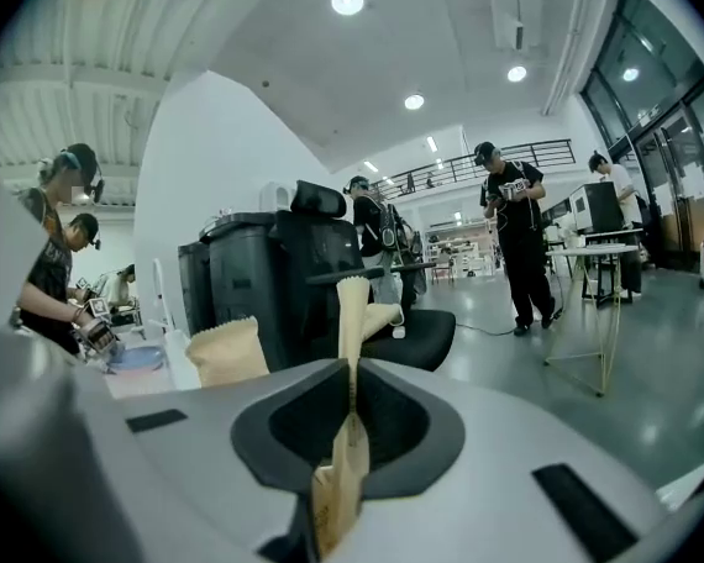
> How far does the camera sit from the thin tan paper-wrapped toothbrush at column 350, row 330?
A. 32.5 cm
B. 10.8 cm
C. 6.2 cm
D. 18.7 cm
B. 10.8 cm
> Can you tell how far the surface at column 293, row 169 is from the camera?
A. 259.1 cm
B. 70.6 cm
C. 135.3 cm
A. 259.1 cm
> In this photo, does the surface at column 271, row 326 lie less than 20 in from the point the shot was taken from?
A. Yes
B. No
B. No
